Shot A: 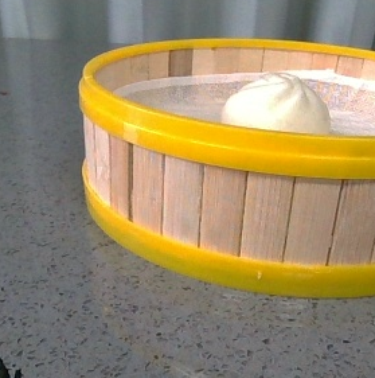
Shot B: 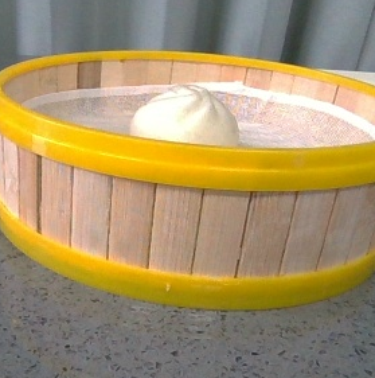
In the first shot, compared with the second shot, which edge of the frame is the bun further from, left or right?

left

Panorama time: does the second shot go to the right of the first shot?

yes

